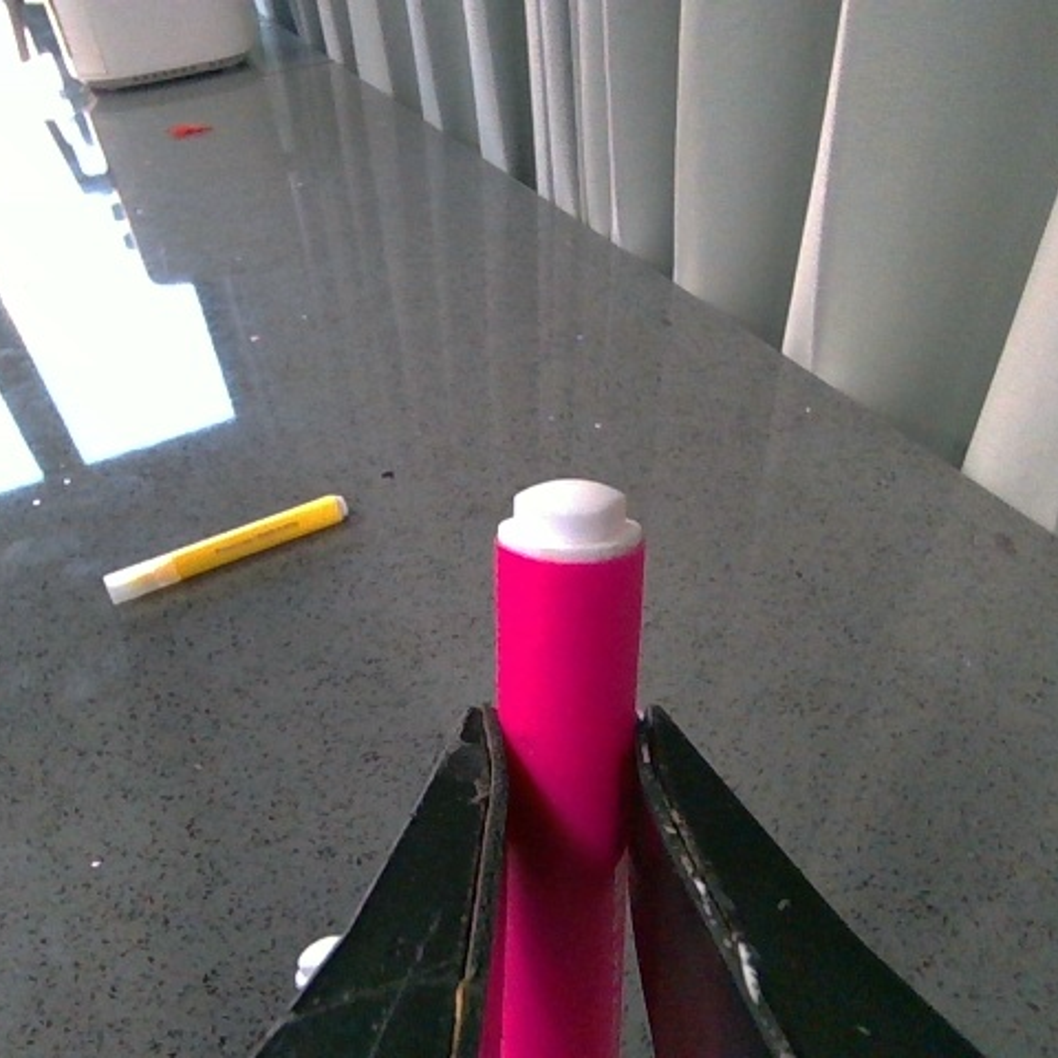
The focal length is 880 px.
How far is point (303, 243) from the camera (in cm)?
81.4
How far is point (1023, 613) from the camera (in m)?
0.409
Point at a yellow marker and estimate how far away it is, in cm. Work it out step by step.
Pixel: (142, 578)
Edge pixels: (109, 590), (346, 504)
Size in the image = √((346 − 109)² + (590 − 504)²) = 252 px
Real size ≈ 13.3 cm
Distance = focal length × real size / size in the image = 880 × 13.3 / 252 = 46.4 cm
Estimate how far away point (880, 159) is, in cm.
47.1
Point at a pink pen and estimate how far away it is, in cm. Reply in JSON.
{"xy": [567, 541], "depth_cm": 8.6}
